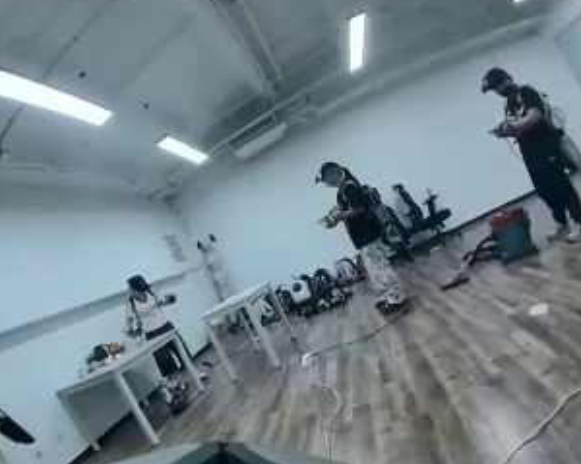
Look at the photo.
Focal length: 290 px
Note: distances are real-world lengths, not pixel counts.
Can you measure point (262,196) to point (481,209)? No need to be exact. 3.8 m
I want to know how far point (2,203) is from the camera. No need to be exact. 2.3 m
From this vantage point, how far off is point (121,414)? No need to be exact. 2.5 m
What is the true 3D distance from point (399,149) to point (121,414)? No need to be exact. 5.7 m
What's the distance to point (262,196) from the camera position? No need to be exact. 5.4 m
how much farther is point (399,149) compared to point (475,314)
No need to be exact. 3.1 m
